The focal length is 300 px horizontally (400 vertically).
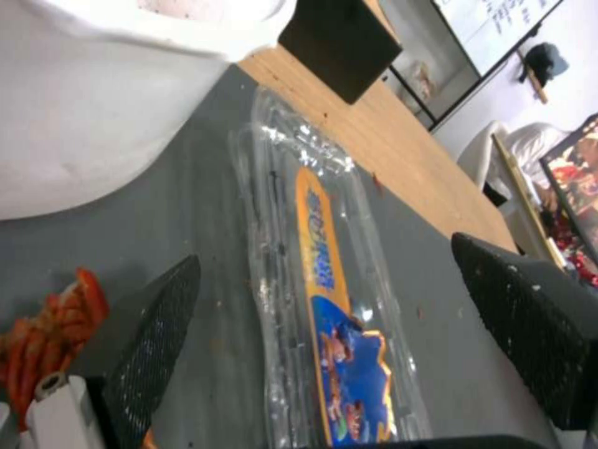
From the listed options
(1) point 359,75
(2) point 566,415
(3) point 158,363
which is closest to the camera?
(2) point 566,415

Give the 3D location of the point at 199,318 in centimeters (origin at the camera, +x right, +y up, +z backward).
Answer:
(-4.9, -3.4, -14.9)

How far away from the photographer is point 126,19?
0.215 feet

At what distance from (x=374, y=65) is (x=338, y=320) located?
0.848 feet

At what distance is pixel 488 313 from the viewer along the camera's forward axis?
0.098 metres

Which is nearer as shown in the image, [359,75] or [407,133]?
[359,75]

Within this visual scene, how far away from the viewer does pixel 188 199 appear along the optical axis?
0.172 m

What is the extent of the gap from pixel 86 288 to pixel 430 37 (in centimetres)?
299.7

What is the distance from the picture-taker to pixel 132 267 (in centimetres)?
13.6

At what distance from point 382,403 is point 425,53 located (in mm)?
2979

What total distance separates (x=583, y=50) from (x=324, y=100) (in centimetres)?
311.6

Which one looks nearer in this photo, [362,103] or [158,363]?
[158,363]

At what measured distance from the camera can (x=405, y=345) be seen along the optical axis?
0.844 feet

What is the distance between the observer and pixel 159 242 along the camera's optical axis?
0.150 metres

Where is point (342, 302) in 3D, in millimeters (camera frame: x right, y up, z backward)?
(26, -33, -178)

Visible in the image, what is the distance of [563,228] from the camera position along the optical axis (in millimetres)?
1361

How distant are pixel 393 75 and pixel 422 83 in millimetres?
308

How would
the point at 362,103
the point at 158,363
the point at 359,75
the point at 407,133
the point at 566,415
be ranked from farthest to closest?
the point at 407,133 > the point at 362,103 > the point at 359,75 > the point at 158,363 > the point at 566,415

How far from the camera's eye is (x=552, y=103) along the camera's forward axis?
258.5 centimetres

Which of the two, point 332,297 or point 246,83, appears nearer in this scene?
point 332,297

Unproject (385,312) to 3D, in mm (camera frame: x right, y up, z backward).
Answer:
(73, -54, -256)

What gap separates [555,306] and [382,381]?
4.42 inches

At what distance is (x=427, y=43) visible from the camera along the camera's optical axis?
2598 mm
